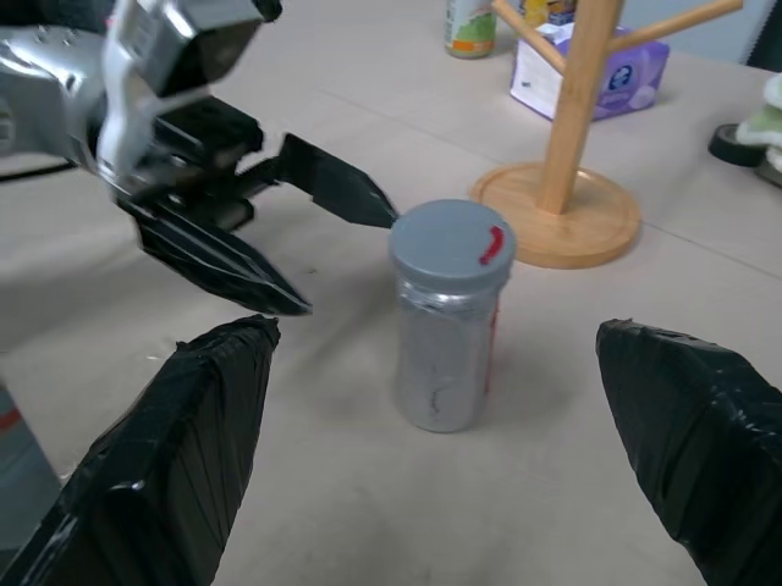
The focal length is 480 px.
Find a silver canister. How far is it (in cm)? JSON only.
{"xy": [452, 244], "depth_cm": 18.9}
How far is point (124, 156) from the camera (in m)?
0.195
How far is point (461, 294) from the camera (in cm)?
18.4
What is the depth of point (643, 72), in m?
0.445
